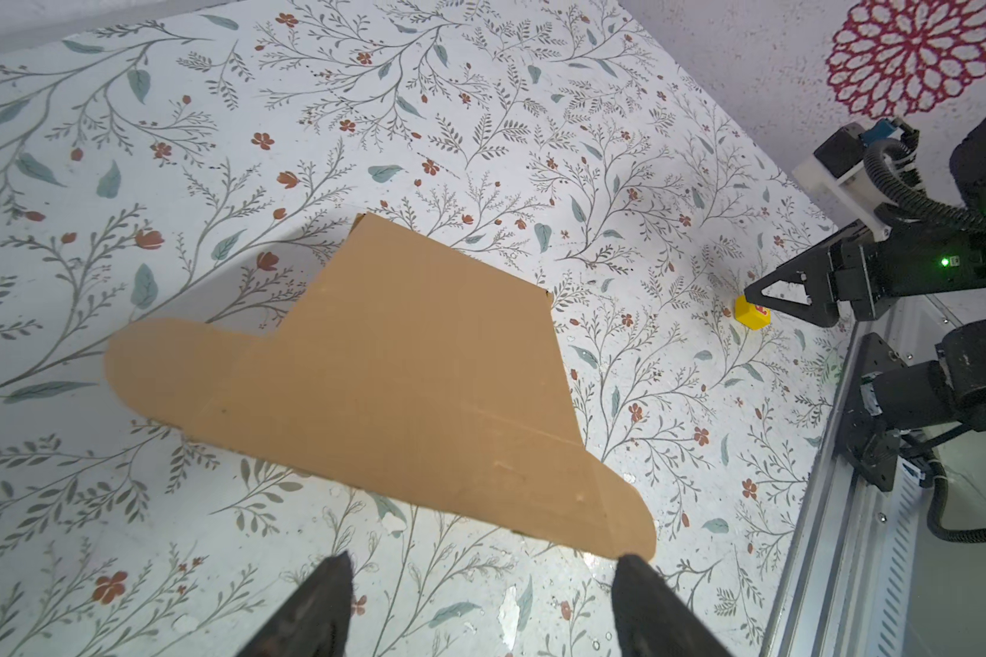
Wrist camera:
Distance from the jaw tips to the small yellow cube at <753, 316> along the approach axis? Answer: about 33.6 cm
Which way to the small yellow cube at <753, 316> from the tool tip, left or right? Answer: right
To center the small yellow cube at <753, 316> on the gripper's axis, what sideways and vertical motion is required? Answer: 28.8 cm right, 7.5 cm down
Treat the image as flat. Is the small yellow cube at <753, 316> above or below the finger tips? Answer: above
